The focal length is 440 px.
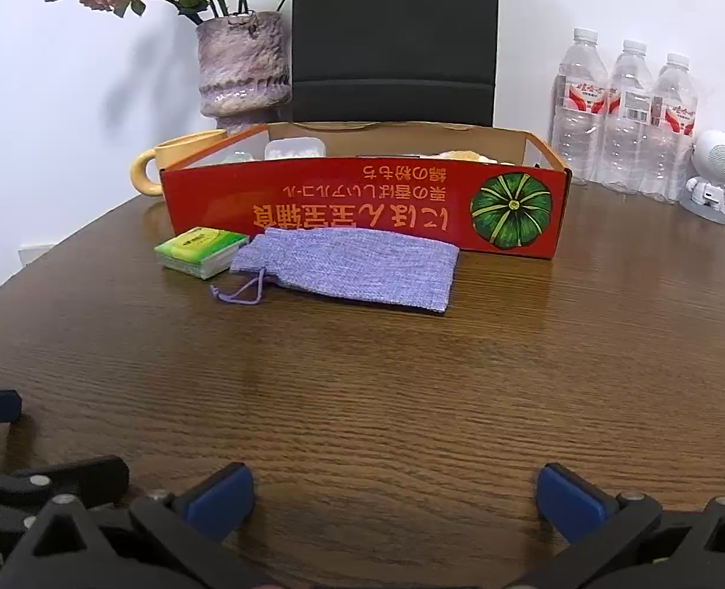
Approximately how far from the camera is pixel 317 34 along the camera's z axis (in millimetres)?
473

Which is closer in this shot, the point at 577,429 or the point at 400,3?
the point at 577,429

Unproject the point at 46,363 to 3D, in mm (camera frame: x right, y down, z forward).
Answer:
(-205, 34, 226)

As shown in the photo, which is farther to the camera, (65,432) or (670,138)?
(670,138)

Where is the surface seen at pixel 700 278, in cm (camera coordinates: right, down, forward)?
(28.8, -2.6, 29.5)

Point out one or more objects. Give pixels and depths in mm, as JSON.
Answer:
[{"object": "red cardboard box", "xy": [365, 210], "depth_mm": 321}, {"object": "purple drawstring pouch", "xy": [353, 268], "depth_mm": 278}, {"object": "green tissue pack", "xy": [202, 251], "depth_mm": 299}]

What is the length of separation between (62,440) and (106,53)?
32.57 inches

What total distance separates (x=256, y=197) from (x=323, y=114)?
0.803 ft

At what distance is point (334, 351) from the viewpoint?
0.720 feet

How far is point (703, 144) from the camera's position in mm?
438

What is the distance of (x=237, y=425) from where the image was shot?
0.177 meters

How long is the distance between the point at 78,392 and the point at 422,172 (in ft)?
0.844

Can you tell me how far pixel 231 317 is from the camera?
0.254 meters

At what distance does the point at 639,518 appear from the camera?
0.215 feet

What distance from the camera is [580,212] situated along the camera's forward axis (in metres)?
0.423

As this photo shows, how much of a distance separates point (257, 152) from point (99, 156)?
531 mm

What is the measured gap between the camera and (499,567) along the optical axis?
114 millimetres

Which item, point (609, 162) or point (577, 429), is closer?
point (577, 429)
